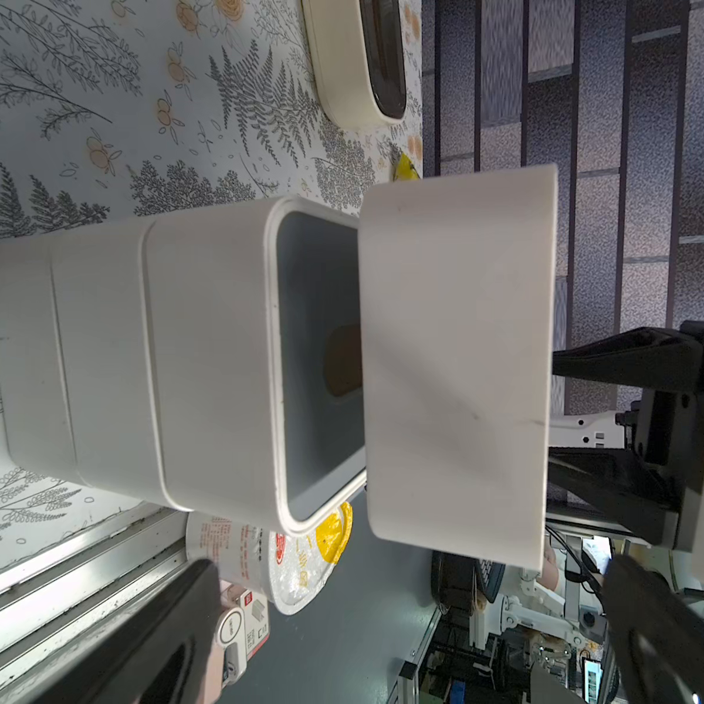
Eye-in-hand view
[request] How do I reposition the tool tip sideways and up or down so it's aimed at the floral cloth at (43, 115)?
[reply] 7.9 inches to the left, then 3.8 inches up.
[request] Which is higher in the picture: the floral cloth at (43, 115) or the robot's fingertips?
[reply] The floral cloth at (43, 115).
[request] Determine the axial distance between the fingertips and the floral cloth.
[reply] About 7.3 inches.
